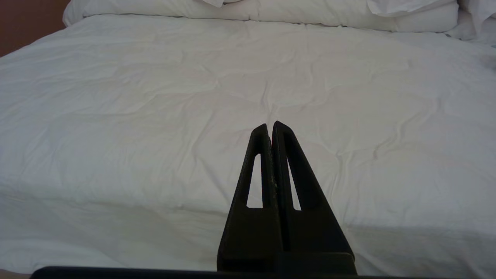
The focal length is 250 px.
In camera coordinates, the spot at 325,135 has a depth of 536 mm.
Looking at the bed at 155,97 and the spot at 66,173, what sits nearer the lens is the spot at 66,173.
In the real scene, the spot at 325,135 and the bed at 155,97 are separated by 407 mm, point to point.
